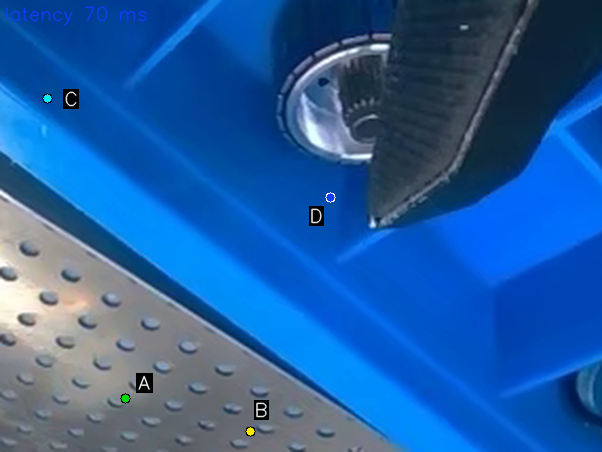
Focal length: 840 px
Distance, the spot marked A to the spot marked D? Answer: 14.3 cm or so.
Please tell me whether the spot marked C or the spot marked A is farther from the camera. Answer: The spot marked A is more distant.
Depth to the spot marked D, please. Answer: I'd say 17.7 cm.
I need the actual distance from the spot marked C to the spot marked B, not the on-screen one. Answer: Estimated: 18.3 cm.
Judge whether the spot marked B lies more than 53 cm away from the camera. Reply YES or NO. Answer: NO.
